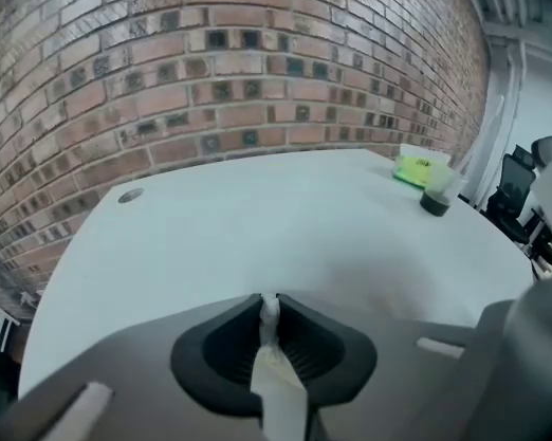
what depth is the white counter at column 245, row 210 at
21.7 centimetres

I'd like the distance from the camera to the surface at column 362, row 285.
13.4 centimetres

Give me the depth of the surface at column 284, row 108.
35.8 centimetres

